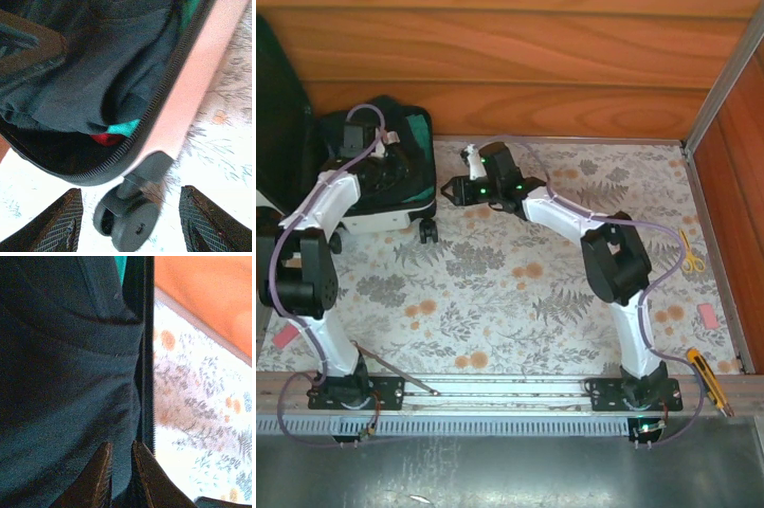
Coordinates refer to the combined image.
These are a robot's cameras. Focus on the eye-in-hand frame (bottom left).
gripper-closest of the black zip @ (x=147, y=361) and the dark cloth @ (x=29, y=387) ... The dark cloth.
